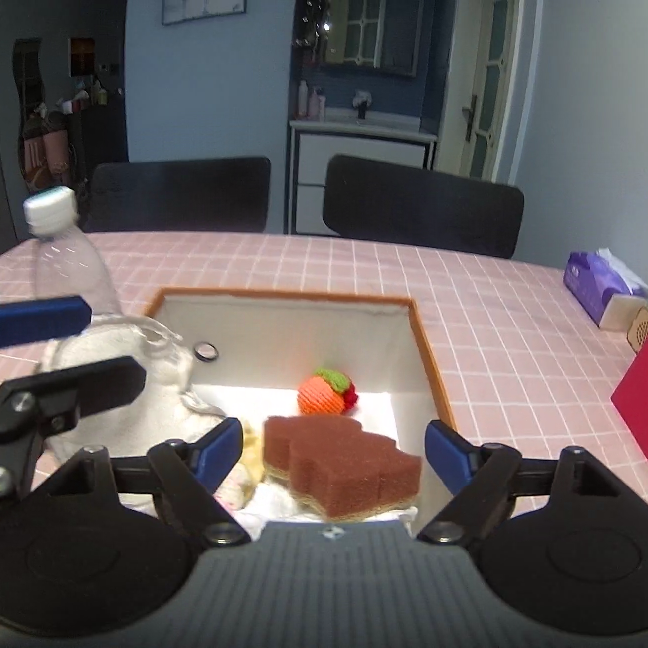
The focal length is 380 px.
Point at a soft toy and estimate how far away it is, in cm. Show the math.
Position in the image: (328, 392)
Edges: (297, 391), (355, 390)
Size in pixels = √((355 - 297)² + (391 - 390)²) = 58 px
True size ≈ 4.9 cm
Distance = focal length × true size / size in pixels = 380 × 4.9 / 58 = 32.1 cm
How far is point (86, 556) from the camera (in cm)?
4.6
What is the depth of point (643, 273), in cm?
47.8
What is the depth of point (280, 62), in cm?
139.5
